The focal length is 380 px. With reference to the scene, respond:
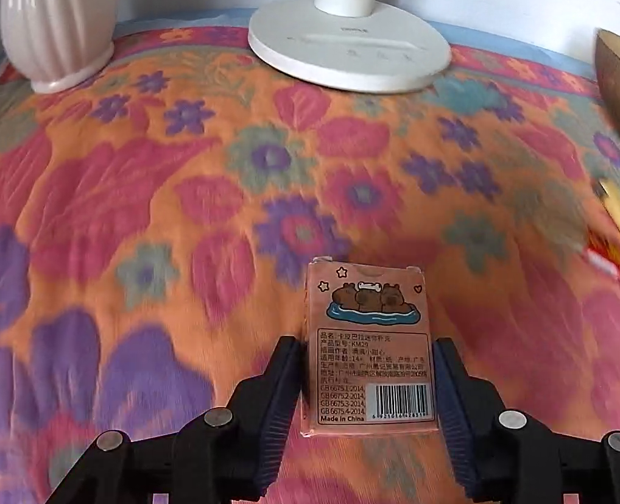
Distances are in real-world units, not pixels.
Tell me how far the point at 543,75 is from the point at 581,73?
101 millimetres

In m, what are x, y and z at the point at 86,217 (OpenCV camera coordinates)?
(-0.103, -0.015, 0.149)

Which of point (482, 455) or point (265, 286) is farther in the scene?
point (265, 286)

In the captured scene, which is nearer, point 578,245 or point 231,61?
point 578,245

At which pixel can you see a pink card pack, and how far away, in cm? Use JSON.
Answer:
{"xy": [371, 350], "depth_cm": 10.6}

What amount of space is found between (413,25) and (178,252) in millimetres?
263

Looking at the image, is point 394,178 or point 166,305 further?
point 394,178

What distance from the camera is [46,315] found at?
0.398ft

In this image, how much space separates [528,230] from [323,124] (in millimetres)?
124

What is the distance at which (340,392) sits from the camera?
0.342ft

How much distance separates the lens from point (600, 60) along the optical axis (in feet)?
0.710

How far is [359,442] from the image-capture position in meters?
0.112

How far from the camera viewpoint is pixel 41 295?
0.125 meters

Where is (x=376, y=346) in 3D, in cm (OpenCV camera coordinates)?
(1.9, 2.8, 10.7)

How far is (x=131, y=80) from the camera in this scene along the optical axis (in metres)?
0.208

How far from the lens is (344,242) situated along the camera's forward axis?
0.156m

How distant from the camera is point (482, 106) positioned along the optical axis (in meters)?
0.231

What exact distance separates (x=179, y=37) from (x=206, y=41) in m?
0.026
